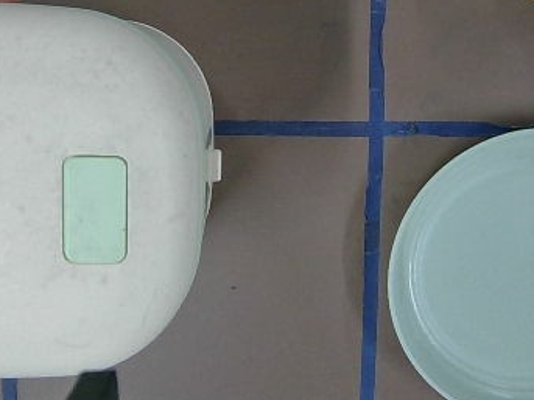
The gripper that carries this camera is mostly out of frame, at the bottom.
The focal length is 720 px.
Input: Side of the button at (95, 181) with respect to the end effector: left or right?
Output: Left.
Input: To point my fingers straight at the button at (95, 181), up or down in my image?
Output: Up.
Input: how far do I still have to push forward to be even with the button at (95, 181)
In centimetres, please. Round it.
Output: ~13 cm.
